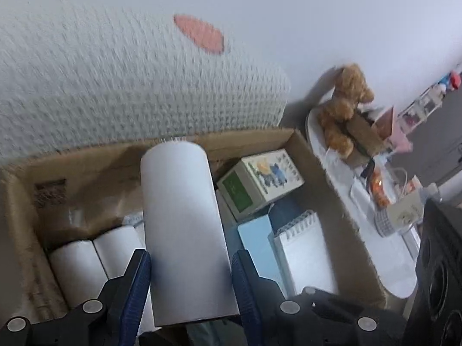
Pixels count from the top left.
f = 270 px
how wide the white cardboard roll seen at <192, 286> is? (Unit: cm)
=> 3.8 cm
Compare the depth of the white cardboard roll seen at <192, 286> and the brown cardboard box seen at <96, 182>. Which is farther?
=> The brown cardboard box
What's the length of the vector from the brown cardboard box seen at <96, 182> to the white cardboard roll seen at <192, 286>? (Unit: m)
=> 0.102 m
